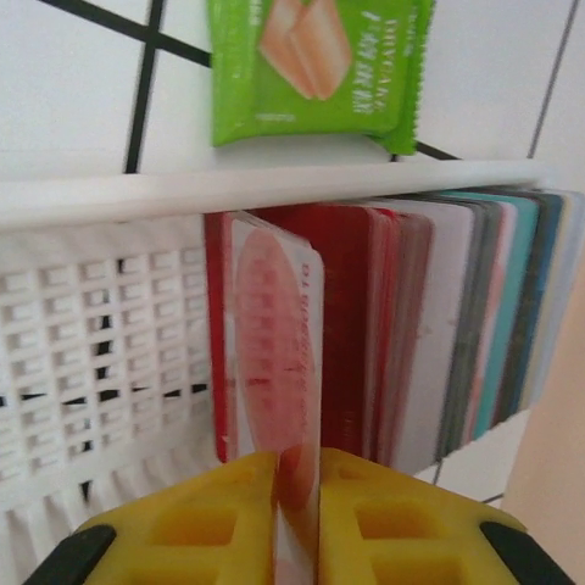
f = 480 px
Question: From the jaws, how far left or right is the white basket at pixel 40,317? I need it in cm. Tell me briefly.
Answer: Around 6.2 centimeters left.

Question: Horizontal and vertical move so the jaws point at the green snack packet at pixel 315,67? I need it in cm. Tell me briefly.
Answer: Translate 0.7 centimeters right and 7.0 centimeters up.

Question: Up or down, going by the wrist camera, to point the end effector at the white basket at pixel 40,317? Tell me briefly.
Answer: Should be up.

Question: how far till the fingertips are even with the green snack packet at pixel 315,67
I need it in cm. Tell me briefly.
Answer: I'd say 8.4 centimeters.

